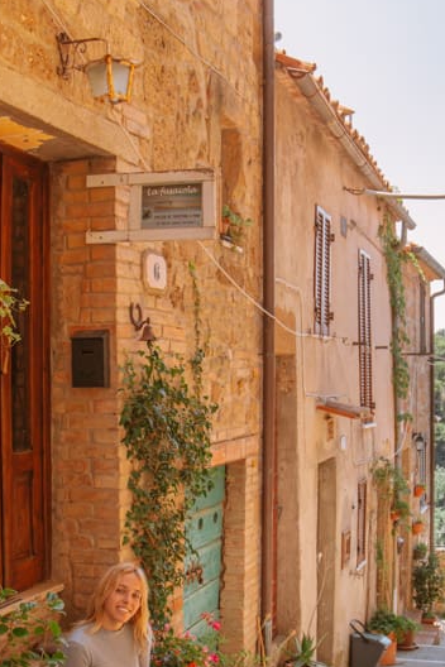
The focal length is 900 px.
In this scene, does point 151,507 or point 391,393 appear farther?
point 391,393

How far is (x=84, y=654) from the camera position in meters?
3.83

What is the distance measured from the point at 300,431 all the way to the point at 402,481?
18.3ft

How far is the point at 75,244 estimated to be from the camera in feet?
16.4

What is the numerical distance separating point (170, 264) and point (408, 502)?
37.2 ft

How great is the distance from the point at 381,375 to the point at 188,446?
28.2ft

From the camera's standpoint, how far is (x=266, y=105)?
7751mm

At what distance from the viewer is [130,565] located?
4131 millimetres

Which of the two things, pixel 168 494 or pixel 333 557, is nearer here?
pixel 168 494

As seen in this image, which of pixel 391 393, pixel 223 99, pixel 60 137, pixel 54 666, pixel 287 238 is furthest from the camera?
pixel 391 393

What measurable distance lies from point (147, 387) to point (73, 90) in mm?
1618

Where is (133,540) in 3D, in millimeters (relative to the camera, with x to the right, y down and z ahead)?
(-500, 1159, 4993)

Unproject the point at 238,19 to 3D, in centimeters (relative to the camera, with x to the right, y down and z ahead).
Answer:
(13, -240, 719)

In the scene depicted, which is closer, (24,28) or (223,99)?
(24,28)

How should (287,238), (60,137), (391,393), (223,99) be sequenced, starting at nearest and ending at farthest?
(60,137)
(223,99)
(287,238)
(391,393)

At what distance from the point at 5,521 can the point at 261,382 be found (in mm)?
3364

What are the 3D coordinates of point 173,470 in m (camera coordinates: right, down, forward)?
(-0.28, 0.80, 5.23)

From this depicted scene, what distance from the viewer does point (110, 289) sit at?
4.95 m

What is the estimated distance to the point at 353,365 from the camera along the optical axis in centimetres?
1154

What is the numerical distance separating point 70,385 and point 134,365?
0.39 m

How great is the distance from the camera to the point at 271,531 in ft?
24.9

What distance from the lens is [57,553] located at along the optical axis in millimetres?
4923

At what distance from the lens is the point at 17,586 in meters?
4.65
